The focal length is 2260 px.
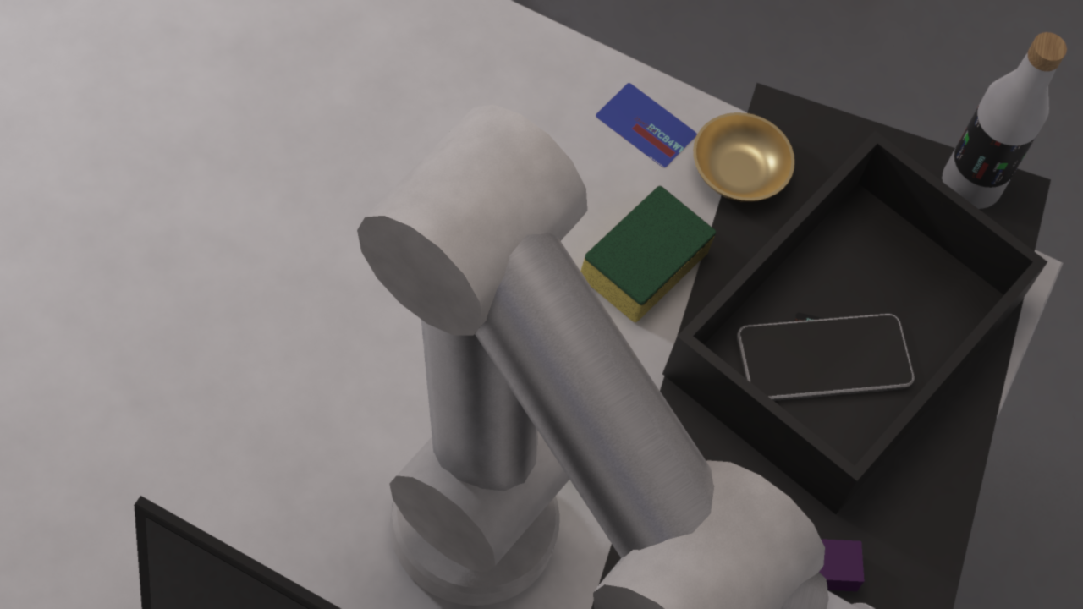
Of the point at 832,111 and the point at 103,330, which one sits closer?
the point at 103,330

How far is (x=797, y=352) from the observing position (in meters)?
2.058

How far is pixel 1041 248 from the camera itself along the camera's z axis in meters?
3.175

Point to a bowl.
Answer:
(743, 156)

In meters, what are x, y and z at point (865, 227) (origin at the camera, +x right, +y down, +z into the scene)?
(0.307, -0.073, 2.141)

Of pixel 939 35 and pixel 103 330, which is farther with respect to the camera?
pixel 939 35

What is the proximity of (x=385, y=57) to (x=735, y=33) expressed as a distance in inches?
47.53

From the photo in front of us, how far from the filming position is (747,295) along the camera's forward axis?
207.4cm

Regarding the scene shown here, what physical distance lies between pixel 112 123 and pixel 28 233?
137mm

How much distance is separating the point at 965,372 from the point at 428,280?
733mm

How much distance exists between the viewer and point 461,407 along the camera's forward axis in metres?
1.686

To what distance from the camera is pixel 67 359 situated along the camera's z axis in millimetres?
1974

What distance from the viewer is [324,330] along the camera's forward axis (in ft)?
6.628

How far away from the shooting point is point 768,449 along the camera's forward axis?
6.569 feet

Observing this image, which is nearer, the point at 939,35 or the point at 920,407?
the point at 920,407

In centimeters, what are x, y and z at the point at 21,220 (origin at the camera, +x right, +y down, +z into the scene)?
(-46.7, -7.6, 203.3)

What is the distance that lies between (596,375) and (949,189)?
0.692 metres

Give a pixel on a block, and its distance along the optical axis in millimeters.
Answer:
(843, 565), 1950 millimeters

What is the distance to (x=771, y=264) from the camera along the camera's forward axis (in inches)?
81.33
